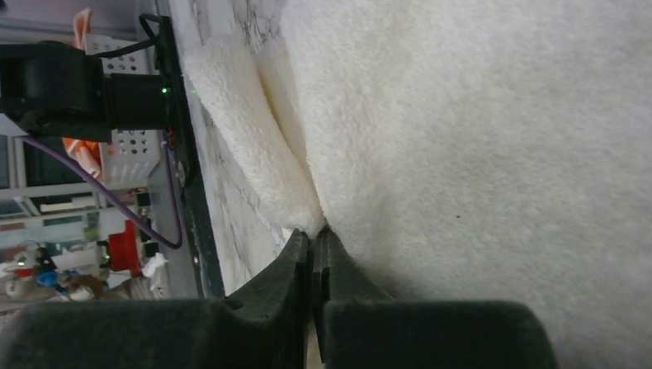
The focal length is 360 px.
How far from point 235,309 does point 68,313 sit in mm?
38

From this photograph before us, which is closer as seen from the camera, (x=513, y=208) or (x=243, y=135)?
(x=513, y=208)

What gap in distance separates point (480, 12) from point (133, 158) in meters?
0.607

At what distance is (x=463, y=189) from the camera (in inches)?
3.58

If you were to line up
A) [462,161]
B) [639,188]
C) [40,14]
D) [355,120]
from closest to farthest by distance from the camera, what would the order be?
[639,188] → [462,161] → [355,120] → [40,14]

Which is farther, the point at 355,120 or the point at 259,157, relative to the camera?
the point at 259,157

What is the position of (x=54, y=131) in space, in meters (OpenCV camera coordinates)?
(-0.271, -0.053, 0.361)

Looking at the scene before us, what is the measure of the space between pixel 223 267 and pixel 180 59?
238 mm

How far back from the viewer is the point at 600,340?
0.069 m

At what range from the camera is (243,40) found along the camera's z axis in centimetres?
22.7

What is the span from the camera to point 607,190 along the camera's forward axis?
6.7 cm

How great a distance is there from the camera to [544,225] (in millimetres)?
76

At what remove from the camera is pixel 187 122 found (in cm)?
39.3

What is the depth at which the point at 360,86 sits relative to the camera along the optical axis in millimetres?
113

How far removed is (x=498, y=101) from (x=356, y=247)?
0.063m

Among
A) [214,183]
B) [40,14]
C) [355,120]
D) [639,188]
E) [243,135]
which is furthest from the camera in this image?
[40,14]

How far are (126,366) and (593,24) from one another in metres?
0.090

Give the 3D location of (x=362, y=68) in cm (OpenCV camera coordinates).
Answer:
(1.1, -3.6, 11.1)

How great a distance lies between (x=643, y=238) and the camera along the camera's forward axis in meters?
0.063

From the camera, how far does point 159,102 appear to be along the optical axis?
40.6 cm

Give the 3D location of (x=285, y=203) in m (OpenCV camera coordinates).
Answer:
(-0.016, 0.007, 0.141)

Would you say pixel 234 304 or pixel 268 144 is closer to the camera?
pixel 234 304

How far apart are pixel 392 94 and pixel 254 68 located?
67 millimetres
